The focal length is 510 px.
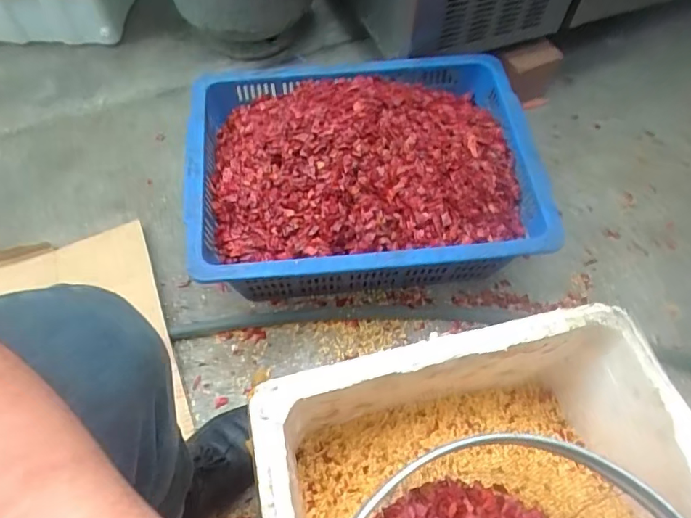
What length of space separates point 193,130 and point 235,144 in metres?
0.071

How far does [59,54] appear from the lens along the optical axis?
1169mm

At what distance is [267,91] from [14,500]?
799mm

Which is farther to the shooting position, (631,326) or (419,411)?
(419,411)

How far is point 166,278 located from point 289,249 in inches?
10.77

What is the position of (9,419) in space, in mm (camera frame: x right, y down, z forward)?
(-143, 68, 214)

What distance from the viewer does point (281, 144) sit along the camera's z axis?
77.0 centimetres

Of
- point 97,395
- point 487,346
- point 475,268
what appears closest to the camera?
point 97,395

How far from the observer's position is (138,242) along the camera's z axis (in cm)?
90.5

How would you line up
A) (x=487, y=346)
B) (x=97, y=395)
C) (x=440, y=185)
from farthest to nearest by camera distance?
(x=440, y=185) → (x=487, y=346) → (x=97, y=395)

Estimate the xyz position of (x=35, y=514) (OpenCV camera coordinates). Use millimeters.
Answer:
(-120, 98, 195)

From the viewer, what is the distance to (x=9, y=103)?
3.441 feet

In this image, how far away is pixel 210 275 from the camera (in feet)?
2.303

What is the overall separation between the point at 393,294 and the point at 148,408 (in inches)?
23.00

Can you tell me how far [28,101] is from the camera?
104.9cm

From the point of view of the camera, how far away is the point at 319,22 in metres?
1.195

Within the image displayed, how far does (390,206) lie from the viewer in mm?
730

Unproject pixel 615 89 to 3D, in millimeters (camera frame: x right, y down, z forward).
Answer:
(581, -365, 1090)

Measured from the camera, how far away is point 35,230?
3.322 feet

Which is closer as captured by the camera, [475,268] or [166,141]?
[475,268]

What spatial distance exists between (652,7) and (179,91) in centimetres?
98.2

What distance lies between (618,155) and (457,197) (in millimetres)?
512

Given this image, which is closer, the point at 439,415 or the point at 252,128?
the point at 439,415
